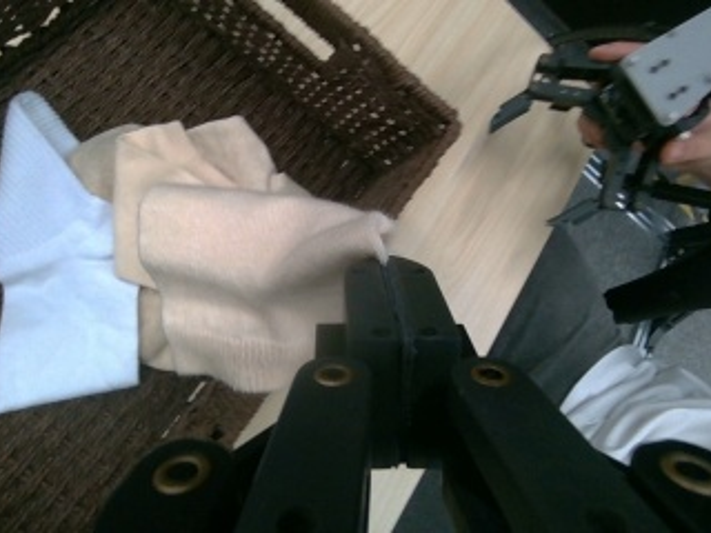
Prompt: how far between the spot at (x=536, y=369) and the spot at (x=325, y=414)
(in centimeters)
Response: ~52.0 centimeters.

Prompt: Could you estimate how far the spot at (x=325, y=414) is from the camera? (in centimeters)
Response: ~6.4 centimeters.

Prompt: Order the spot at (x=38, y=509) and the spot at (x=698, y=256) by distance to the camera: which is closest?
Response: The spot at (x=38, y=509).

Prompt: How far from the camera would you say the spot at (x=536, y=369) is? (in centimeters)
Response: ~53.4 centimeters.

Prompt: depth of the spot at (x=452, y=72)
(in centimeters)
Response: ~46.4 centimeters.

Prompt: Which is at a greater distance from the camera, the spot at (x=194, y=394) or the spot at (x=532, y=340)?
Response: The spot at (x=532, y=340).

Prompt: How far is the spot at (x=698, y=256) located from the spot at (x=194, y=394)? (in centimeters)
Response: ~57.4 centimeters.

